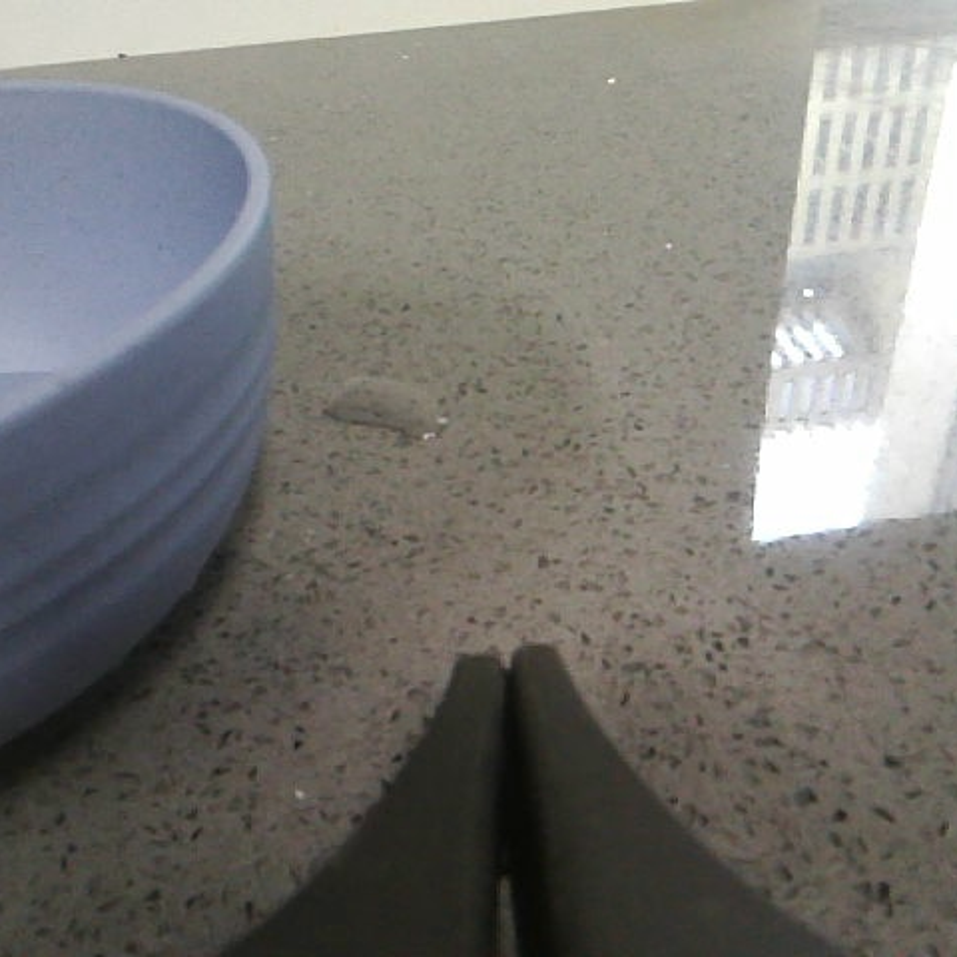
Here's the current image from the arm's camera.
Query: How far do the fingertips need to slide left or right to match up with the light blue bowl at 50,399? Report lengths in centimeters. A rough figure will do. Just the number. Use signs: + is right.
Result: -5
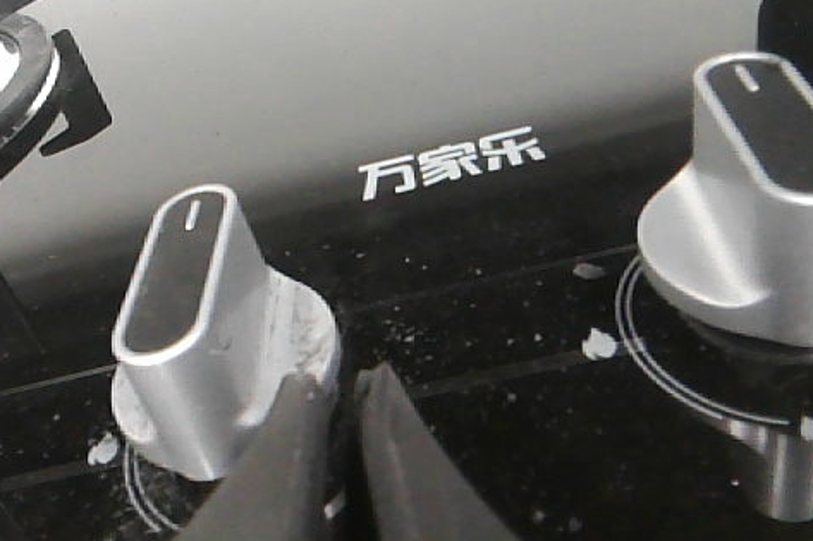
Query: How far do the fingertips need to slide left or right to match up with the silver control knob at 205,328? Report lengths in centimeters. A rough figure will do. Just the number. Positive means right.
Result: -2
